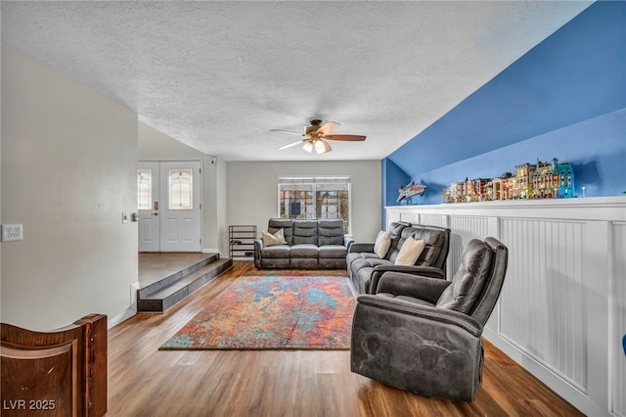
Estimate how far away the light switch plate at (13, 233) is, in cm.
199.4
